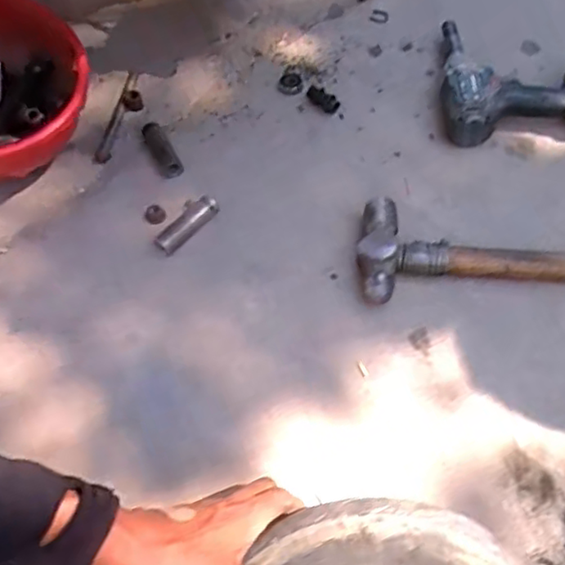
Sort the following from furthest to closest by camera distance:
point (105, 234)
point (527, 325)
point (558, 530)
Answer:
point (105, 234), point (527, 325), point (558, 530)

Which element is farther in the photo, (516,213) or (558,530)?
(516,213)

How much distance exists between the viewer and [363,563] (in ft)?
1.576

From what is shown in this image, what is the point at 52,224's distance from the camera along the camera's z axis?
0.727 metres

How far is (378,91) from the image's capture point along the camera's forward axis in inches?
31.34

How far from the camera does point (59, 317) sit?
0.670 meters

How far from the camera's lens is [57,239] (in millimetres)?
716

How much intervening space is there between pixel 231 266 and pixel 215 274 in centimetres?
1.9

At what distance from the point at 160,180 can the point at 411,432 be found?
39.7cm

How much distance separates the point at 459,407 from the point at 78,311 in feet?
1.281

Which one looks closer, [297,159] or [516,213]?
[516,213]

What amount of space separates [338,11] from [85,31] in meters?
0.343

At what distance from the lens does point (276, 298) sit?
671mm

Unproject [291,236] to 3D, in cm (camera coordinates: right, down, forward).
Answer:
(1.2, -5.2, 70.4)

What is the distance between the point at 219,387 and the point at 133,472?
10.3 centimetres

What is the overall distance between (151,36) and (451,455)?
2.189 ft

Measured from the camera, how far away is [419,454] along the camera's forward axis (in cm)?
58.4

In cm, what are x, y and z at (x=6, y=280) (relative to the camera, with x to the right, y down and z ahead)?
(-27.9, -0.4, 69.4)

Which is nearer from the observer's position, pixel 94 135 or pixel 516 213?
pixel 516 213

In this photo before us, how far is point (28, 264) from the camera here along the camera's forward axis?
0.705 m

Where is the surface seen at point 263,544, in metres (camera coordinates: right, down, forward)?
(-0.011, 0.196, 0.496)

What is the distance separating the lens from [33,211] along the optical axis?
0.739 meters

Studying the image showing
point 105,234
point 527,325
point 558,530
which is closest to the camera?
point 558,530
